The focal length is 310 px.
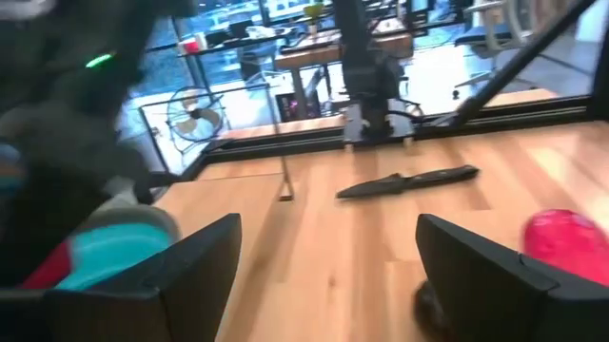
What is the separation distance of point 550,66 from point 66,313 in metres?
3.995

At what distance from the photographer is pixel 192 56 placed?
3.739 meters

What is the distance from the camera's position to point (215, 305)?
0.270 feet

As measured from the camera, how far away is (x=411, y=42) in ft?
5.327

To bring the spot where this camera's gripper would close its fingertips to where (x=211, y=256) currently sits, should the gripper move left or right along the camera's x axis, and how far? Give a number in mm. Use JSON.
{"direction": "left", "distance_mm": 34}

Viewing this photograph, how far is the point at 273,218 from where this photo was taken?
450 mm

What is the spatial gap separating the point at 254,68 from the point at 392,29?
7.141 ft

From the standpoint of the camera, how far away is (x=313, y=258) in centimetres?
36.5

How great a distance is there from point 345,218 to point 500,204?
193mm

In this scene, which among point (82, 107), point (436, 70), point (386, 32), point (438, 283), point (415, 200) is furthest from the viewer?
point (436, 70)

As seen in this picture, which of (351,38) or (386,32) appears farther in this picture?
(386,32)

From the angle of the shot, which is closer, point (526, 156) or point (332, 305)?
point (332, 305)

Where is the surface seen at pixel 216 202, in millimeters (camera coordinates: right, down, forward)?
(-127, 40, 436)

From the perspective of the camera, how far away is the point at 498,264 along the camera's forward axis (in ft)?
0.225

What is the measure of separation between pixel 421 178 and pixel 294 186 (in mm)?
200

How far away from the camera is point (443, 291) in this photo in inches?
3.54

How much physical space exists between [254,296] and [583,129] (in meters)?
0.558

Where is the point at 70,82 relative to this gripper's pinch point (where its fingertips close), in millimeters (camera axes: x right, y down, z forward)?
(-139, -69, 57)

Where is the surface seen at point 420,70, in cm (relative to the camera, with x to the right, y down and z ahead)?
(119.3, -109.0, 322.6)

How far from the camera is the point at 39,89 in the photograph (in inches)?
6.32

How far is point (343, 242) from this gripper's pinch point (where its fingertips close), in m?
0.279

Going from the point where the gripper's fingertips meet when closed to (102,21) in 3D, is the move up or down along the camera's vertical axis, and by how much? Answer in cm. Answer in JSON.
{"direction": "up", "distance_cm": 10.5}

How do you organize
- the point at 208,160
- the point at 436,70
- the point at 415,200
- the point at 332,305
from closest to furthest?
the point at 332,305 < the point at 415,200 < the point at 208,160 < the point at 436,70

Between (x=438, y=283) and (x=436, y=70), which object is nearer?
(x=438, y=283)

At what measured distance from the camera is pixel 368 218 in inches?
16.00

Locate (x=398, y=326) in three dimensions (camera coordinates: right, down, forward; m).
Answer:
(0.081, 0.135, 0.271)

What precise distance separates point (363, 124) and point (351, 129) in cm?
2.5
